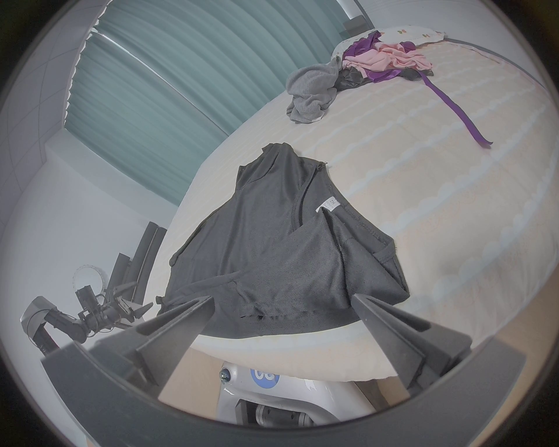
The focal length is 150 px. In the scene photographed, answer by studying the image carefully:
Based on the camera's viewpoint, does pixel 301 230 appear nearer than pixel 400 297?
No

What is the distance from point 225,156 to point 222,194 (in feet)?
1.469

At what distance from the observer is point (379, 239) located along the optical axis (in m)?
0.139

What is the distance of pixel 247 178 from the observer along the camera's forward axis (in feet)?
1.249

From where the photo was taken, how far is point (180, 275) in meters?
0.403

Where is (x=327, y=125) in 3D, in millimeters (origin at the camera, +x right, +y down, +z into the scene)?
(111, -228, 304)

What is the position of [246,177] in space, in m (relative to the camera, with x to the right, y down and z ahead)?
(-0.088, -0.121, 0.387)

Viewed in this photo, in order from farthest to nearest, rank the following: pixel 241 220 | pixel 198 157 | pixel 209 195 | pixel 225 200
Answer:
pixel 198 157 → pixel 209 195 → pixel 225 200 → pixel 241 220

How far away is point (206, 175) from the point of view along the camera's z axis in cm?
88.1

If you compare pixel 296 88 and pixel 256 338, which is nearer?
pixel 256 338

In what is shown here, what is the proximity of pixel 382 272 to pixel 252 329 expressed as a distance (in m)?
0.168

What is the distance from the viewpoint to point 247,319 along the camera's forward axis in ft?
0.598

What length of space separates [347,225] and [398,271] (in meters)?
0.076

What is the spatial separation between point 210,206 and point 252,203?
0.273 metres

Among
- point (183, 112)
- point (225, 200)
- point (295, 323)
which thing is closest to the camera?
point (295, 323)

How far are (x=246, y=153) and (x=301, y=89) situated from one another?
312 mm

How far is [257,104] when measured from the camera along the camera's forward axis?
128.3 cm

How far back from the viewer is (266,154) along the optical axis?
0.364 m

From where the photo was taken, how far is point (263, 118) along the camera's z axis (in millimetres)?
748

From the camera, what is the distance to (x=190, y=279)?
0.345 m

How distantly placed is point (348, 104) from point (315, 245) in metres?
0.372

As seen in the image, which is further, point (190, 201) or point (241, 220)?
point (190, 201)

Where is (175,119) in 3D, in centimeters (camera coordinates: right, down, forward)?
(-119.4, -119.7, 130.7)
